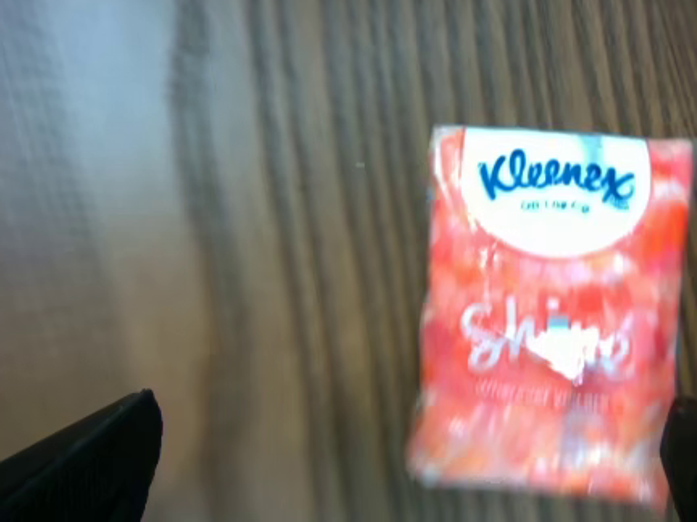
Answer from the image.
1. The bag at (562, 205): offset from the fingertips, in the hand frame?
A) left 3cm, up 3cm, forward 3cm
B) left 3cm, down 3cm, forward 3cm
C) right 3cm, up 3cm, forward 3cm
D) right 3cm, down 3cm, forward 3cm
C
